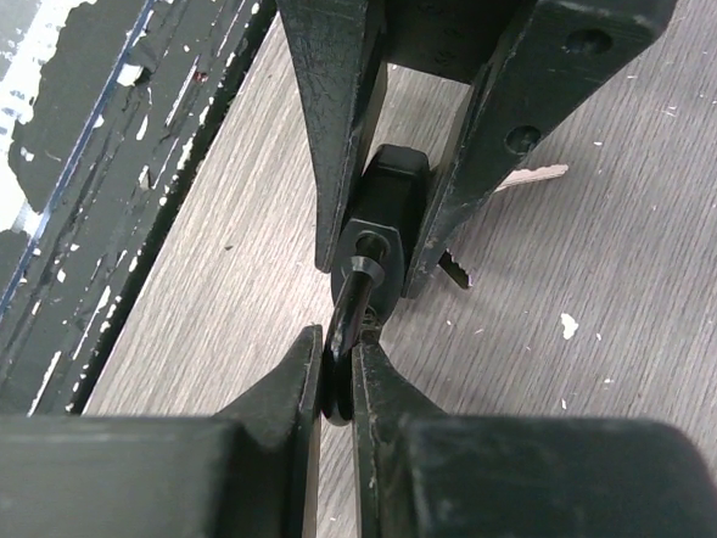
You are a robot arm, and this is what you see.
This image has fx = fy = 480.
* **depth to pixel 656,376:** 197 mm
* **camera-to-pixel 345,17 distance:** 99 mm
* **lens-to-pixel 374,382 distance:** 98 mm
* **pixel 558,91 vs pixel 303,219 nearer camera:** pixel 558,91
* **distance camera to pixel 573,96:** 101 mm
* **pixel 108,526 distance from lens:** 29 mm
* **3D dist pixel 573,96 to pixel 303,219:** 149 mm
